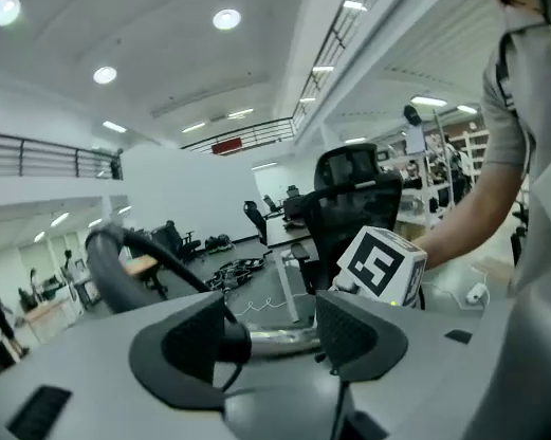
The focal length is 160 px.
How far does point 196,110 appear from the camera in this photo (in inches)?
230.28

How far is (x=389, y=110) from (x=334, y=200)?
5.006 meters

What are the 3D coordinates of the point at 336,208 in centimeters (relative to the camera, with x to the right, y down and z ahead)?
(25.8, -4.6, 65.2)

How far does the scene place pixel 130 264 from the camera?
1.605m

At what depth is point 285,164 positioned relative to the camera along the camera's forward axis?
642.6cm

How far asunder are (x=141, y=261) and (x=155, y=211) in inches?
107.16

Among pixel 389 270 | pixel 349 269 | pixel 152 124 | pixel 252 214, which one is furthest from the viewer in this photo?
pixel 152 124

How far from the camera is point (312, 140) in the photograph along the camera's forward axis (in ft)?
14.980

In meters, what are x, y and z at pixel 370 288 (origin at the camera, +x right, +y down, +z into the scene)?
(0.103, 0.074, 0.154)

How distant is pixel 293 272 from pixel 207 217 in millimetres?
2895

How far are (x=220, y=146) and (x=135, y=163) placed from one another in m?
2.852

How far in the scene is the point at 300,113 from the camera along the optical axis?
4803mm

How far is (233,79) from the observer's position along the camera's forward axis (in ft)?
15.418

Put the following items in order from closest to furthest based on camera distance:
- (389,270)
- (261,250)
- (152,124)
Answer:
(389,270) < (261,250) < (152,124)

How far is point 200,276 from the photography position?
2.701 meters

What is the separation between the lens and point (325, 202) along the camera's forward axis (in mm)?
635

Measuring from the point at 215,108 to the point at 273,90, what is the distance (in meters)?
2.780

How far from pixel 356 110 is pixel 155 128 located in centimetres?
781.5

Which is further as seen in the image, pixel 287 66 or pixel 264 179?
pixel 264 179

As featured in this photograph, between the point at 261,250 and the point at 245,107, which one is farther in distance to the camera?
the point at 245,107

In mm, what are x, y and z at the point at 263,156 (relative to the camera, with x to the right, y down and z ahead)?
(-405, -2272, 5426)

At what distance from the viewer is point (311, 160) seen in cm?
653.7

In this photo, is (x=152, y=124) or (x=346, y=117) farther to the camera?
(x=152, y=124)
